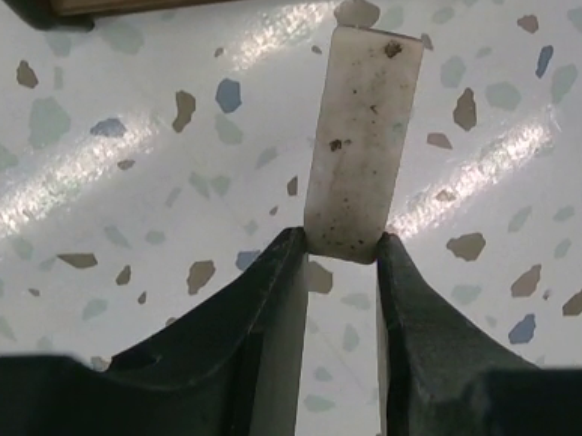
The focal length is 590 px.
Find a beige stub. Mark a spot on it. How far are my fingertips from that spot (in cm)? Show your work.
Where the fingertips would meet: at (341, 243), depth ~ 14.8 cm
Beige stub: at (372, 65), depth ~ 13.0 cm
Forward = object depth - fingertip depth = 13.0 - 14.8 = -1.8 cm
Right of the fingertips ~ 0.8 cm
Down from the fingertips ~ -4.2 cm
Total distance = sqrt(forward**2 + right**2 + down**2) = sqrt((-1.8)**2 + 0.8**2 + (-4.2)**2) = 4.6 cm
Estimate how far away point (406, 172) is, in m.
0.291
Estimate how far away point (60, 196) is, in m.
0.273
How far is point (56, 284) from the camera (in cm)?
27.8
